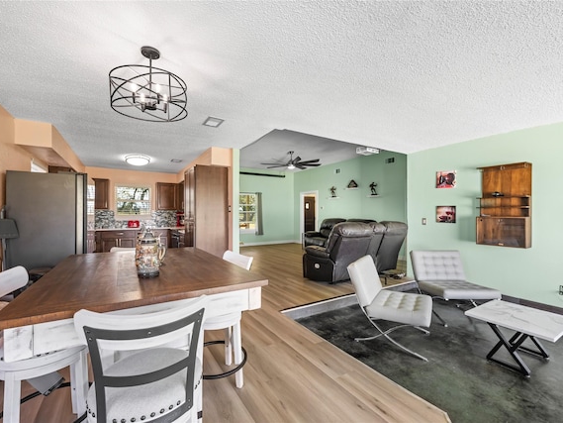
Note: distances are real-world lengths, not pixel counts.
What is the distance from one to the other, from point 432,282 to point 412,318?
4.37 ft

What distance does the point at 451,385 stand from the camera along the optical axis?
202 cm

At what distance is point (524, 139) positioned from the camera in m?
3.58

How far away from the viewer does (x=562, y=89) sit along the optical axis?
8.13 ft

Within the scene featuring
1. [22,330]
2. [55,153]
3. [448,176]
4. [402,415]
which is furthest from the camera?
[448,176]

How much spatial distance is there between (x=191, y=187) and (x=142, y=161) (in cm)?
99

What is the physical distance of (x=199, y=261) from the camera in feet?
6.56

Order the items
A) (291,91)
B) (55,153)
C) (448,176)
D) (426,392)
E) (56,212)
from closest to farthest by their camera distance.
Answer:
(426,392), (291,91), (56,212), (55,153), (448,176)

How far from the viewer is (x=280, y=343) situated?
2344 millimetres

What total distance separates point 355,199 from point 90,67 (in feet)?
22.6

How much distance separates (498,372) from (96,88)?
14.6 feet

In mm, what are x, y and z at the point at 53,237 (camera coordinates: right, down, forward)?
(-2787, 313, 2902)

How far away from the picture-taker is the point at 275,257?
685cm

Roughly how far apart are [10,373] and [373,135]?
14.2ft

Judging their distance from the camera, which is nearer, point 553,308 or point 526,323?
point 526,323

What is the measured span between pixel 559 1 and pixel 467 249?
3.55 m

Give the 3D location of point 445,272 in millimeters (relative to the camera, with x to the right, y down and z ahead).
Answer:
(2337, 876, 3667)

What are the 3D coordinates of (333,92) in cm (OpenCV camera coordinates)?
(51, -117, 248)

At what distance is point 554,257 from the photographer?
11.0ft

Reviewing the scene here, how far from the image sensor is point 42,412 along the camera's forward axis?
1.44 meters

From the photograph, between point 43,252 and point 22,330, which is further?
point 43,252

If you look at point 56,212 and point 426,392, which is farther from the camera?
point 56,212

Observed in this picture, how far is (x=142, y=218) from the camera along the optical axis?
690 centimetres
